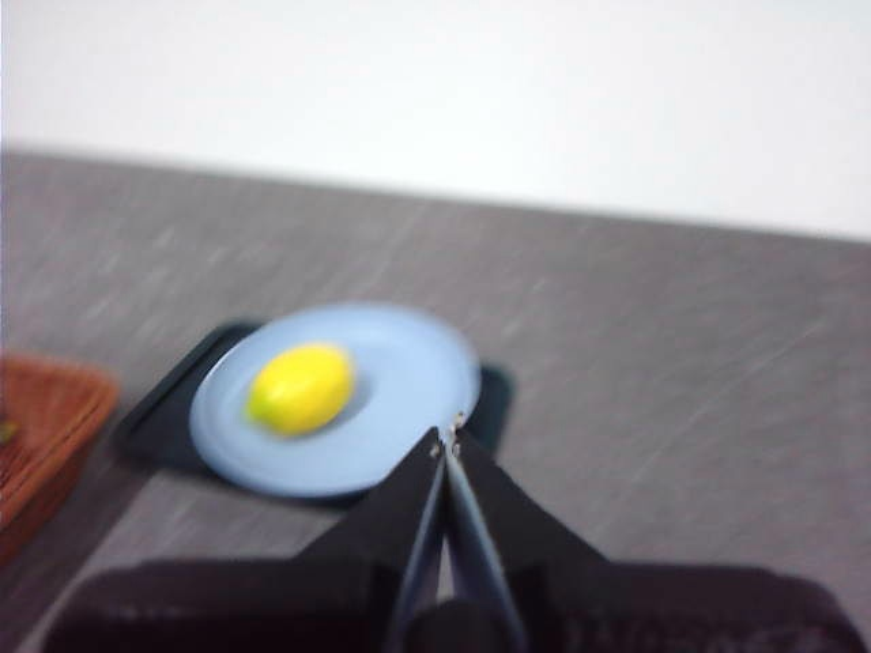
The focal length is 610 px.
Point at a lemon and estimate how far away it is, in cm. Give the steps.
Location: (304, 387)
Endpoints: (249, 415), (352, 364)
Size in pixels = √((352 - 249)² + (415 - 364)²) = 115 px
Physical size ≈ 7.6 cm
Distance from the camera = focal length · physical size / size in pixels = 610 · 7.6 / 115 = 40.3 cm
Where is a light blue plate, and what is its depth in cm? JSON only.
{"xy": [418, 373], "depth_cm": 48.4}
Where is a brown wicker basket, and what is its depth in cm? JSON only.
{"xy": [59, 402], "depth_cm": 41.5}
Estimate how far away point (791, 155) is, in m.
0.70
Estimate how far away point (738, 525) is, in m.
0.39
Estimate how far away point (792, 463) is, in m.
0.43
